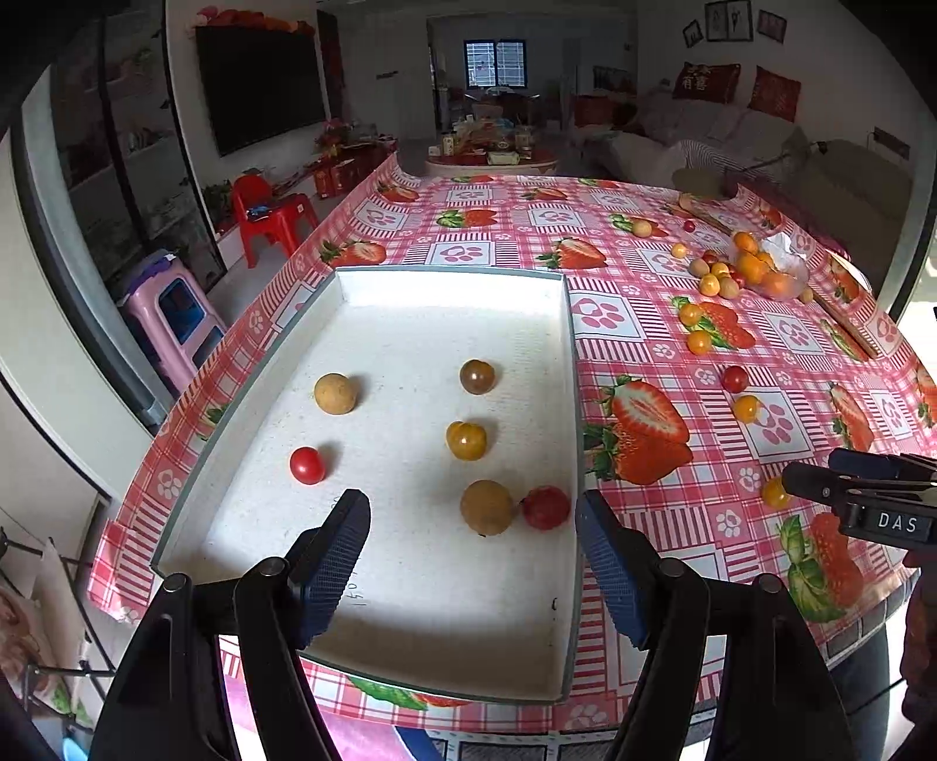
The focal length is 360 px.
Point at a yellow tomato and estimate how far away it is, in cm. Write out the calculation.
Position in the image: (466, 441)
Opposite edges: (445, 441), (488, 441)
Span in the image = 488 − 445 = 43 px
Physical span ≈ 2.3 cm
Distance from the camera = focal length × physical span ÷ span in the image = 360 × 2.3 ÷ 43 = 19.3 cm
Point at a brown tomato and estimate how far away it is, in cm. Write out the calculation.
Position in the image: (476, 376)
Opposite edges: (460, 377), (496, 377)
Span in the image = 496 − 460 = 36 px
Physical span ≈ 2.3 cm
Distance from the camera = focal length × physical span ÷ span in the image = 360 × 2.3 ÷ 36 = 23.0 cm
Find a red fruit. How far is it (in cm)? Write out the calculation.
Position in the image: (546, 508)
Opposite edges: (524, 518), (567, 496)
Span in the image = √((567 − 524)² + (518 − 496)²) = 48 px
Physical span ≈ 2.3 cm
Distance from the camera = focal length × physical span ÷ span in the image = 360 × 2.3 ÷ 48 = 17.2 cm
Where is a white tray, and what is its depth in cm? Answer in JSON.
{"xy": [363, 287], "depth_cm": 31.5}
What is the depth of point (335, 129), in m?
2.798
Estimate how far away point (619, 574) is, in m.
0.074
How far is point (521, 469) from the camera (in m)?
0.197
